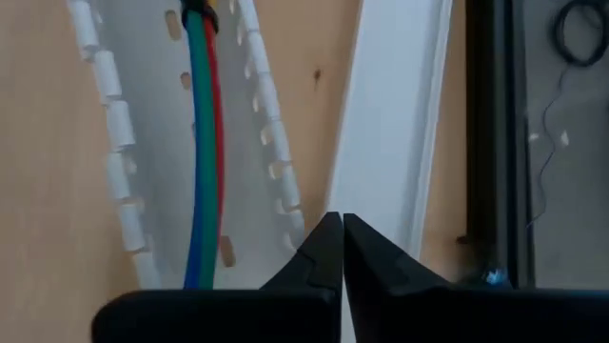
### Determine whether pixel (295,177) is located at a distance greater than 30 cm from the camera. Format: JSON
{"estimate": false}

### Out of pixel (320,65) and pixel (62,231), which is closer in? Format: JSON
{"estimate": "pixel (62,231)"}

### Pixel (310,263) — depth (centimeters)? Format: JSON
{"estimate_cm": 6.8}

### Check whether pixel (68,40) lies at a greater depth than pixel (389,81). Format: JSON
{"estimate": false}

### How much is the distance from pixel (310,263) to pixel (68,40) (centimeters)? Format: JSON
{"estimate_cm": 13.1}

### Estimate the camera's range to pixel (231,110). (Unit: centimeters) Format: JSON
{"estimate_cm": 13.9}

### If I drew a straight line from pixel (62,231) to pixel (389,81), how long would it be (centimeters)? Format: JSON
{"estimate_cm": 16.1}

